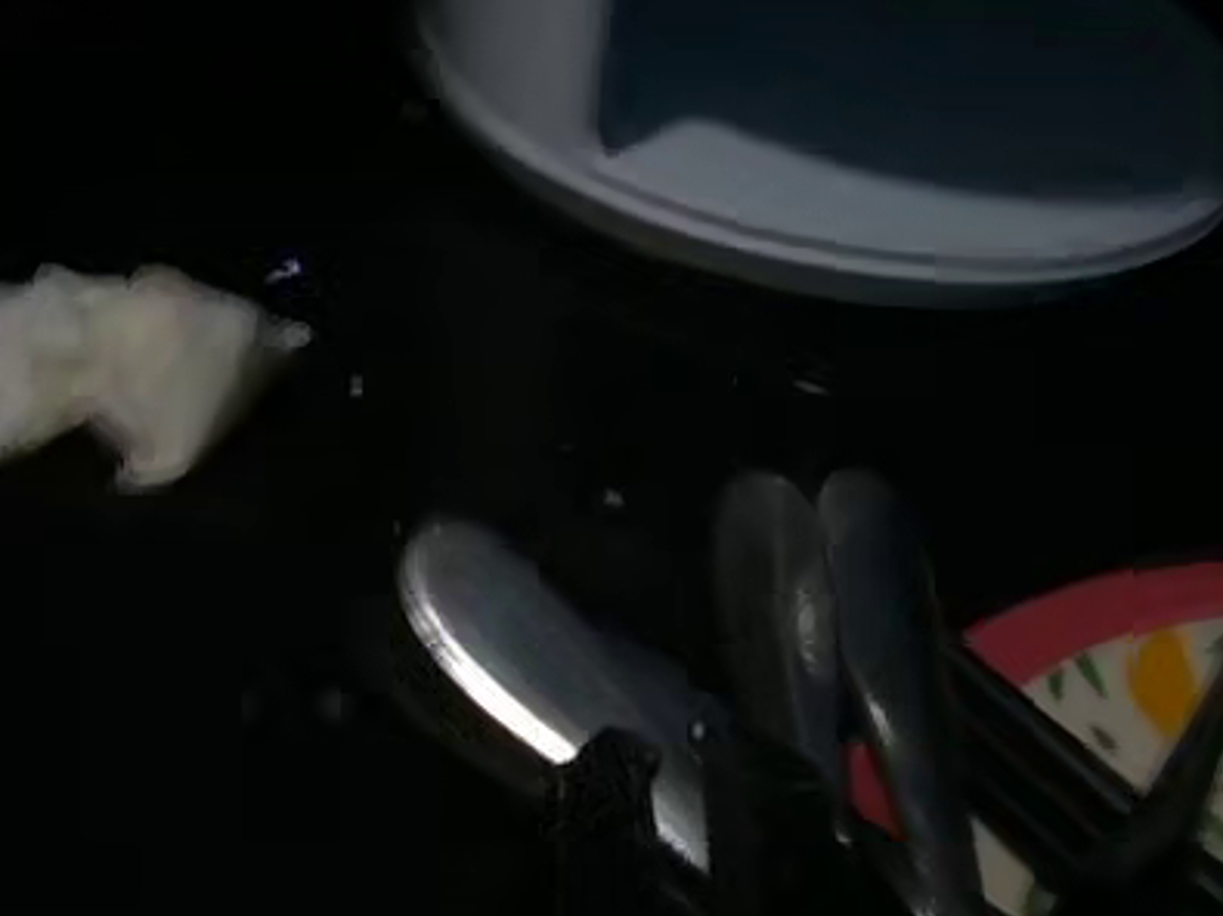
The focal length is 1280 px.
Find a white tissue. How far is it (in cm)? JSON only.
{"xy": [150, 360], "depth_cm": 25.9}
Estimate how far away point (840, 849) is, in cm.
9.2
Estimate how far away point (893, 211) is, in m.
0.308
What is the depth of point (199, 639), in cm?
23.0
